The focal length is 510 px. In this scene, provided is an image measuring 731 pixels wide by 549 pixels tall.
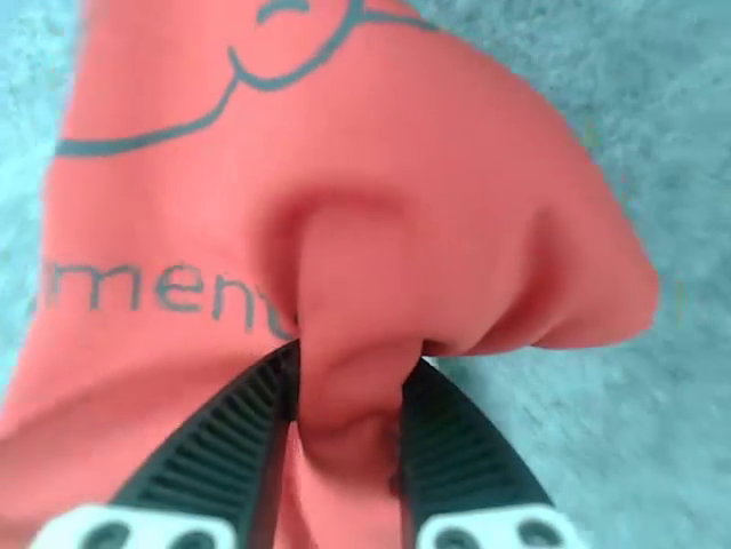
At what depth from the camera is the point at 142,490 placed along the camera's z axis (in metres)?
0.082

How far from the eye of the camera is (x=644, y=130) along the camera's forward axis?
0.394ft

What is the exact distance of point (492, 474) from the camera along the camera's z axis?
0.088 metres

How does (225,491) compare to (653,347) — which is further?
(653,347)

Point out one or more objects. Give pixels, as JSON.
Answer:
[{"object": "red shirt", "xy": [344, 195]}]

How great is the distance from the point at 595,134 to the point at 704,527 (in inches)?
4.58

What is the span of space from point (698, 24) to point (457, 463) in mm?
107

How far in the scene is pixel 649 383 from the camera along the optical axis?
13.7 centimetres

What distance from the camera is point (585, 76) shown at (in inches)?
4.66

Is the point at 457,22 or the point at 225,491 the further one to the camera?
the point at 457,22

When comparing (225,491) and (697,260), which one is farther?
(697,260)

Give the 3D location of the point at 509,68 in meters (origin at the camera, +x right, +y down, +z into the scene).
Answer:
(0.031, -0.048, 0.120)

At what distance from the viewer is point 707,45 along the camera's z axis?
113mm

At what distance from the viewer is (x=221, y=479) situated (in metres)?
0.086

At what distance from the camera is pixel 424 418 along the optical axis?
103mm

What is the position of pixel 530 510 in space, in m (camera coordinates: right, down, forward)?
(0.023, 0.036, 0.079)

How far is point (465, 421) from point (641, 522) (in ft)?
0.285
